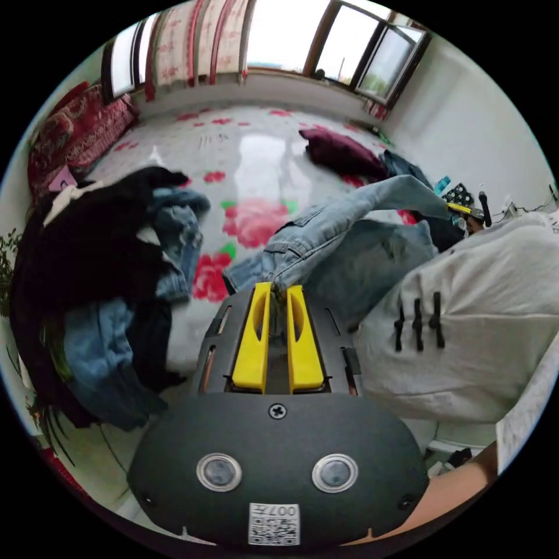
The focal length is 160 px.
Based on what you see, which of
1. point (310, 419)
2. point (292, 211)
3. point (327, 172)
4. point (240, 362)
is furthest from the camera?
point (327, 172)

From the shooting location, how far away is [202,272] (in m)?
0.347

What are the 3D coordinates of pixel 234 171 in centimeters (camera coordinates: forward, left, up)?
(49.2, 16.5, 40.4)

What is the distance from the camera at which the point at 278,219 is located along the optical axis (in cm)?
43.8

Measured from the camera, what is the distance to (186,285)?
1.001 ft

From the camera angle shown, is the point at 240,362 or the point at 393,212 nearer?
the point at 240,362

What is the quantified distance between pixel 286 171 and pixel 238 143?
0.316 meters

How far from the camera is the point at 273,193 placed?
18.81 inches

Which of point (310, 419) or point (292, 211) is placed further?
point (292, 211)

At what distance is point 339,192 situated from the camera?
0.549 metres

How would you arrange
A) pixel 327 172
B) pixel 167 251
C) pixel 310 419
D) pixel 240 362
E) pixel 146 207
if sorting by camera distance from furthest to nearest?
1. pixel 327 172
2. pixel 167 251
3. pixel 146 207
4. pixel 240 362
5. pixel 310 419

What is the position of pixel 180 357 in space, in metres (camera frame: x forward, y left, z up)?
(0.280, 0.205, -0.149)

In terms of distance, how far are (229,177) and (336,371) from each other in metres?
0.613

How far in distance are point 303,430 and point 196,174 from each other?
677 mm

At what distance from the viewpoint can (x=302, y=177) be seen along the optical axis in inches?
21.35

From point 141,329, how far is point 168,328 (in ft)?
0.193

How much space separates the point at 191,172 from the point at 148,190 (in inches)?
11.55

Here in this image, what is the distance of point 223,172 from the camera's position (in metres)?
0.482

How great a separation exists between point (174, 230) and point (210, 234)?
0.093 metres

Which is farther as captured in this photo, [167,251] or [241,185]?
[241,185]

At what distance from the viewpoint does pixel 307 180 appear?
53.8cm

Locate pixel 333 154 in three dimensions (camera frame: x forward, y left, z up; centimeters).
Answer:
(54.6, -22.2, 55.4)

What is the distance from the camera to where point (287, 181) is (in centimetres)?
51.4
